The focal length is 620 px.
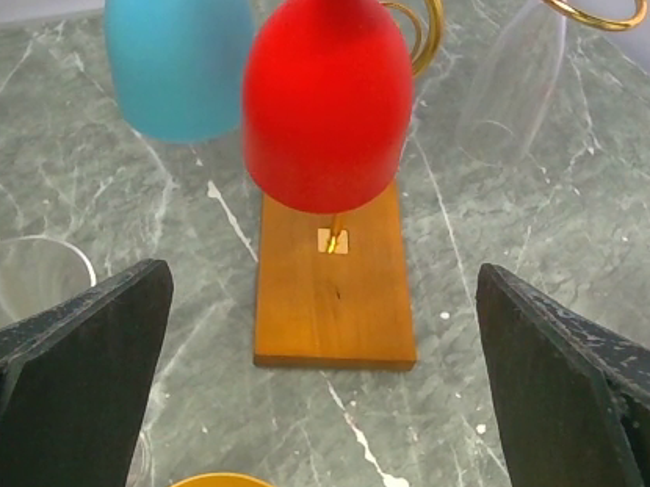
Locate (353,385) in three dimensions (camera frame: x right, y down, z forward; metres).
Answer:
(0.021, 0.105, 0.461)

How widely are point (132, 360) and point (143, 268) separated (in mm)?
20

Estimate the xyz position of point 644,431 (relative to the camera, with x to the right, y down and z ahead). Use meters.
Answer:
(0.037, 0.022, 0.071)

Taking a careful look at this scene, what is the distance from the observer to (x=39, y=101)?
1.901 feet

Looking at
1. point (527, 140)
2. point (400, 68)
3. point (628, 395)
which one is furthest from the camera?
point (527, 140)

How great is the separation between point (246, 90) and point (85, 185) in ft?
1.044

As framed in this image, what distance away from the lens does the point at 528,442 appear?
4.40 inches

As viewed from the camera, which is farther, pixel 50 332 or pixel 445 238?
pixel 445 238

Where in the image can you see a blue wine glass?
(174, 25)

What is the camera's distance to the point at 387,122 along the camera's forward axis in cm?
25.5

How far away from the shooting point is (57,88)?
0.593 meters

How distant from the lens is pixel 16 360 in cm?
8.7

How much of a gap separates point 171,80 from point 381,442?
0.929 ft

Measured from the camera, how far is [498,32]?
2.559 feet

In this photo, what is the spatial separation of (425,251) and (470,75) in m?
0.278

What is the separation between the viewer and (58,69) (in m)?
0.609

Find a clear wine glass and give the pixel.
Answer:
(522, 57)

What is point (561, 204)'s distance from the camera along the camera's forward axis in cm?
60.7

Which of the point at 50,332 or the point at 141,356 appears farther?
the point at 141,356
